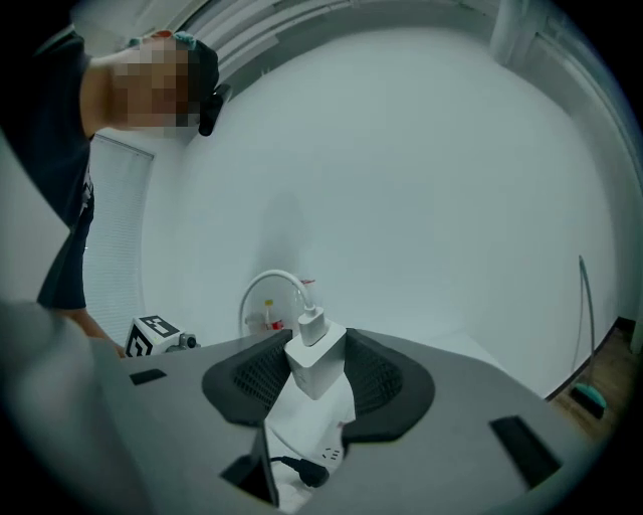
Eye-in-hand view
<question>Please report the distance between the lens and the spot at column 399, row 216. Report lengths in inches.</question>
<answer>17.8 in</answer>
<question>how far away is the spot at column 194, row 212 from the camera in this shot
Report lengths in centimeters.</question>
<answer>84.0 cm</answer>
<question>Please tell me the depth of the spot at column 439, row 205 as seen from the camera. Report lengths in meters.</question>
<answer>0.407 m</answer>
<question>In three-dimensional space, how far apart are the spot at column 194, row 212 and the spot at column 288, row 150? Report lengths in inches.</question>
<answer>30.8 in</answer>
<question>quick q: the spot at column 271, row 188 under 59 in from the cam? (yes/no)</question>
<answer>yes</answer>
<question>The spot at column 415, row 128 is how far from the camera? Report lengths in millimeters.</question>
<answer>422 mm</answer>
